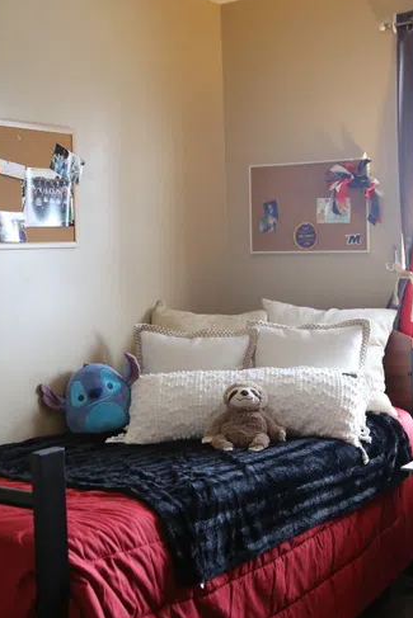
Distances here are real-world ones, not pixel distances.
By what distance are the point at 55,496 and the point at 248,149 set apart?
2.58 meters

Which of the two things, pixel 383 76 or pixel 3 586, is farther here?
pixel 383 76

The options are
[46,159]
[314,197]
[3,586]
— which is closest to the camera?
[3,586]

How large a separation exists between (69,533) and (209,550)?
392 mm

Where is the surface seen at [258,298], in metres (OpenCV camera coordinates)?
(0.24, -0.05, 4.26)

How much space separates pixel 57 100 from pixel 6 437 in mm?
1268

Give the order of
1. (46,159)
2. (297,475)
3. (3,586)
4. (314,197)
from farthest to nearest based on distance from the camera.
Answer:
1. (314,197)
2. (46,159)
3. (297,475)
4. (3,586)

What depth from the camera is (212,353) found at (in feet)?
11.7

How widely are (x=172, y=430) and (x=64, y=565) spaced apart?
114cm

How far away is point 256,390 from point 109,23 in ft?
5.44

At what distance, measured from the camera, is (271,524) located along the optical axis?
2627mm

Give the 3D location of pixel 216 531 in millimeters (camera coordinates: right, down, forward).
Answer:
(27, 584, 2425)

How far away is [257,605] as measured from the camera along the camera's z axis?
2544mm

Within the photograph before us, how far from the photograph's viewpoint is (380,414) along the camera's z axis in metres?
3.40

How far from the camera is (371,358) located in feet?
11.6

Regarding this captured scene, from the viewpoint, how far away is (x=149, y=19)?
12.9ft

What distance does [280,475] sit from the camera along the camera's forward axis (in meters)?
2.73

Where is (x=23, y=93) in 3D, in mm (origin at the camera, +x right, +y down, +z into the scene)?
(-661, -781, 3332)

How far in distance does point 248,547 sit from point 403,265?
168 centimetres

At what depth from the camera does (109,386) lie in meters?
3.43

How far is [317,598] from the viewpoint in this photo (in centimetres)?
282

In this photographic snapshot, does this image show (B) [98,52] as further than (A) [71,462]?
Yes

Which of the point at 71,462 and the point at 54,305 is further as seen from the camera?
the point at 54,305
